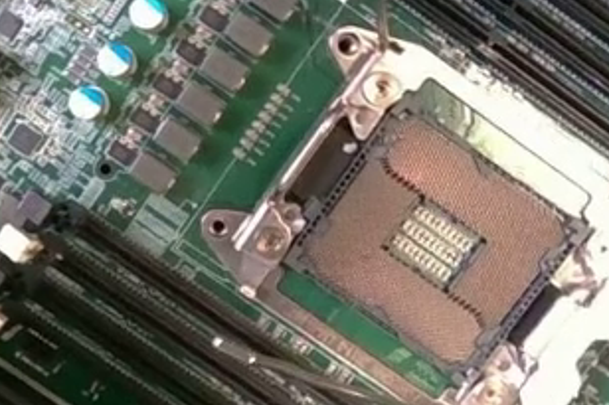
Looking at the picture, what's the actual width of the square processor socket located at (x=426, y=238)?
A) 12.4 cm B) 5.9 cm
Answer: B
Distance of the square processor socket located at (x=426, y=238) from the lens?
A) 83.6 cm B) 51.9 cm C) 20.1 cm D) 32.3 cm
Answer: C
